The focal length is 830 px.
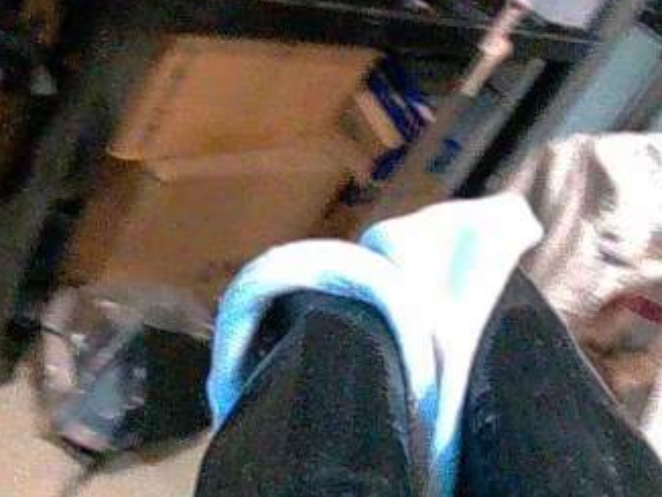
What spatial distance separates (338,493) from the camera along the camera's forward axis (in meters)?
0.060

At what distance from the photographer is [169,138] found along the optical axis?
1.097 meters

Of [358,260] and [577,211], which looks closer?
[358,260]

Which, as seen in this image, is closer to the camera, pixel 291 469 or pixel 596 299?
pixel 291 469

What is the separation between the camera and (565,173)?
2.853 feet

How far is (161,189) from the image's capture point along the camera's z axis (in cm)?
109.4

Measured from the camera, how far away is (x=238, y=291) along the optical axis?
8.4 centimetres

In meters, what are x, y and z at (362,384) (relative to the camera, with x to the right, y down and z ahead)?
(0.003, 0.011, 0.068)

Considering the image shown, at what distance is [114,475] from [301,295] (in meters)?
1.151

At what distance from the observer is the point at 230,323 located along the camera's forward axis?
0.276 feet

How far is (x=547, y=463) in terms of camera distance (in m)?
0.064

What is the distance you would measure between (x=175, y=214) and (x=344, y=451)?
111.0cm

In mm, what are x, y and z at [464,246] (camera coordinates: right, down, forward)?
(14, 0, 88)

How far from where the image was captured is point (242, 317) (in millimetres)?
82

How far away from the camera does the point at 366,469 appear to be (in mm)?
62

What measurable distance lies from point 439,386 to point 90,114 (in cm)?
94.1

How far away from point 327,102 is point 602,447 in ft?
4.149

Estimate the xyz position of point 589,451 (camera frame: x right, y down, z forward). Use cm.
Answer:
(2.0, 1.6, 6.5)

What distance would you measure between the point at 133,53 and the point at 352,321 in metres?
0.923

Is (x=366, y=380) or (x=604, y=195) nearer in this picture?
(x=366, y=380)

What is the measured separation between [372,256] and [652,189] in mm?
846
